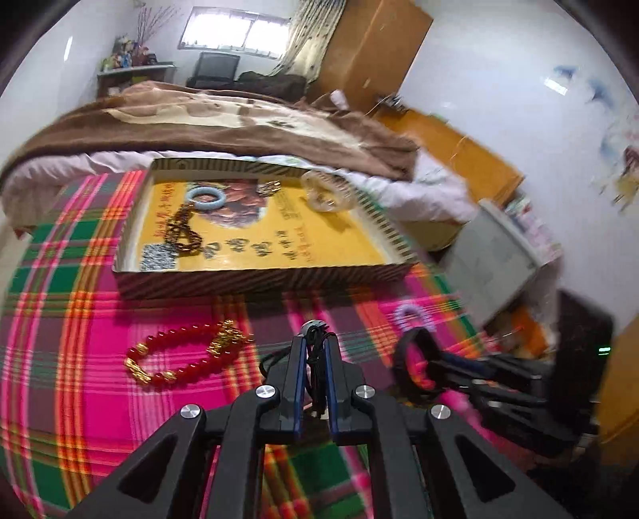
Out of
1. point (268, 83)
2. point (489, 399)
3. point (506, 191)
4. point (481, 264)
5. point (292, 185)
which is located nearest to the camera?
point (489, 399)

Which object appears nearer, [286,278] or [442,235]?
[286,278]

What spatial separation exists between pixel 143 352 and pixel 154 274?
59mm

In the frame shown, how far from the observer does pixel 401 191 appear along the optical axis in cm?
80.5

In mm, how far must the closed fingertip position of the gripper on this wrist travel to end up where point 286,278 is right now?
97

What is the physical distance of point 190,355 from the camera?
158 millimetres

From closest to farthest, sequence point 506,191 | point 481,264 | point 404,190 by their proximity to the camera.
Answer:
1. point 404,190
2. point 481,264
3. point 506,191

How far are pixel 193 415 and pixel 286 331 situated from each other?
0.467 feet

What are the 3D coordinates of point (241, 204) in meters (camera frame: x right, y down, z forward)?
(-0.098, -0.098, 0.301)

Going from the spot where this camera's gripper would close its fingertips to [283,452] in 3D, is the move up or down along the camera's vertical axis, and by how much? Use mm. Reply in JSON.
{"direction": "down", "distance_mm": 81}

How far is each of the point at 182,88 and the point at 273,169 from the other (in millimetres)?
1589

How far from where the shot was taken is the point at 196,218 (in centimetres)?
25.4

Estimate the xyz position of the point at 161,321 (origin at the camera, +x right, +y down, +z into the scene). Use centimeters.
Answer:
(-12.3, 3.3, 16.5)

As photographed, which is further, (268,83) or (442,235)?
(268,83)

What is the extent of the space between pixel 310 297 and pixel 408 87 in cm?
236.6

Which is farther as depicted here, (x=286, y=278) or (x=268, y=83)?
(x=268, y=83)

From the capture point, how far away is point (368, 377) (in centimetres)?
19.8

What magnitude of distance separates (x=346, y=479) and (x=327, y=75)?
2685 millimetres

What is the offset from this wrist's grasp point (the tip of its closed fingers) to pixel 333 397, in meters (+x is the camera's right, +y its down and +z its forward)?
(0.006, 0.006, -0.053)

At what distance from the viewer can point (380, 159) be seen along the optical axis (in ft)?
3.394

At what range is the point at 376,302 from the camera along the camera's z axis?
0.268m

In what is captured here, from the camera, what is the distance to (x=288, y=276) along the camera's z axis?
0.215 m

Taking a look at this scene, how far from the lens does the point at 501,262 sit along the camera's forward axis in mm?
812

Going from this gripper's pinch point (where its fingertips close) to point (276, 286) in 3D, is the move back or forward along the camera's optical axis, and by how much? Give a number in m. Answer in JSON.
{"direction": "forward", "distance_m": 0.090}

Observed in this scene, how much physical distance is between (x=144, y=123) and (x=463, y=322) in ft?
3.101

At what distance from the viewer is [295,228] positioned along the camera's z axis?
0.304m

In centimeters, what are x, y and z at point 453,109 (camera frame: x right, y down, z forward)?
(101.4, -126.5, 128.4)
